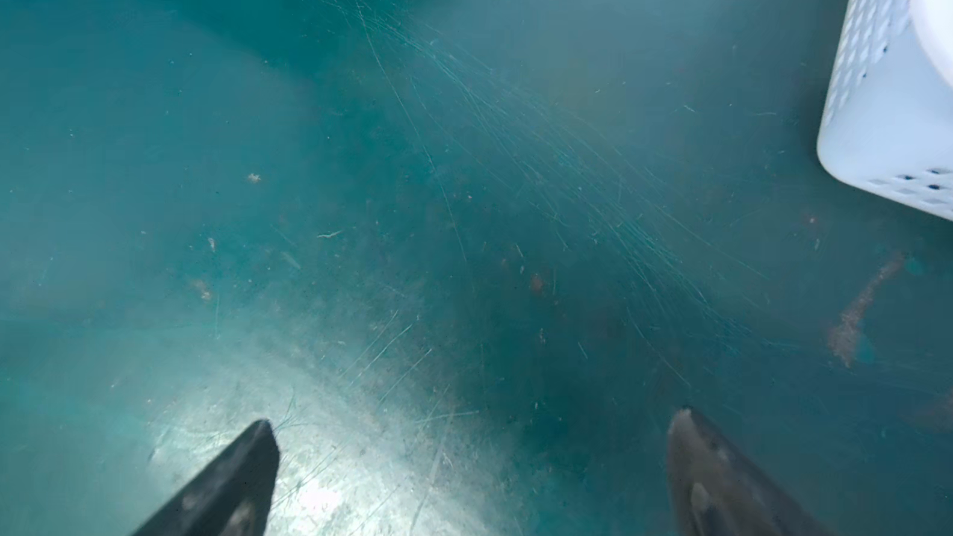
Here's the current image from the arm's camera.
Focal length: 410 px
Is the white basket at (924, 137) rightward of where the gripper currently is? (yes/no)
Yes.
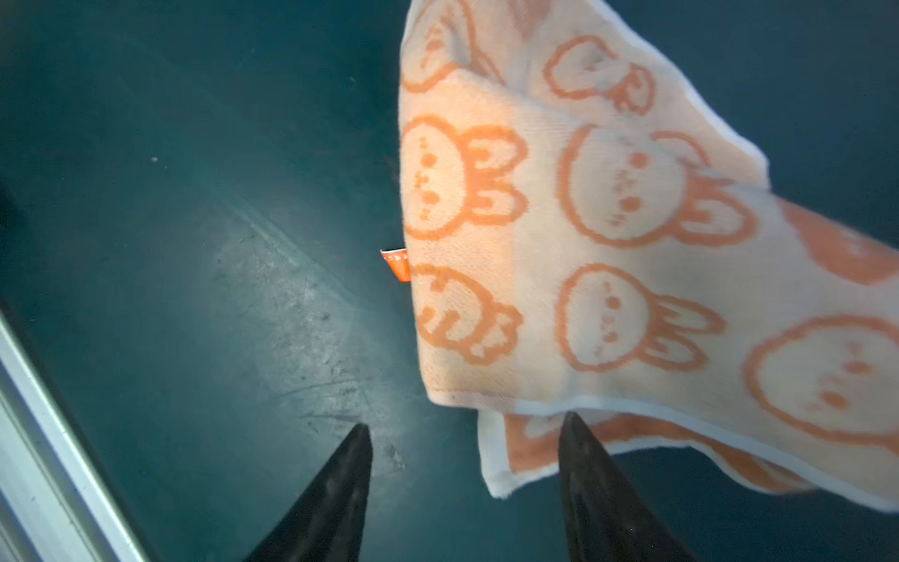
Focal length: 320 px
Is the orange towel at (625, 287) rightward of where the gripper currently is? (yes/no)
Yes.
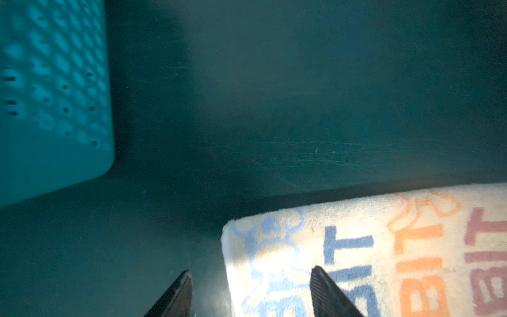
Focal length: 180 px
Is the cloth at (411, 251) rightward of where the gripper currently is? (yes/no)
Yes.
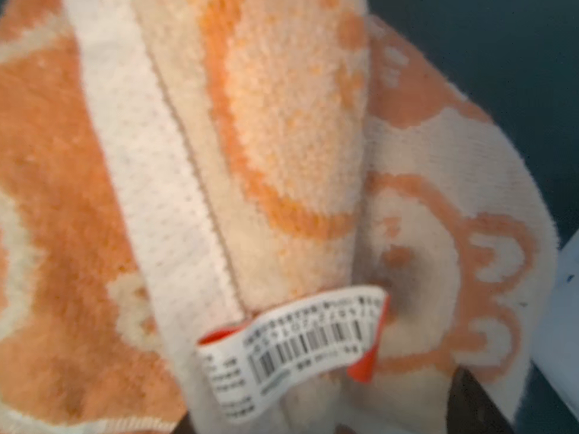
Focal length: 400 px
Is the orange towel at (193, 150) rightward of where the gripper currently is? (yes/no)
No.
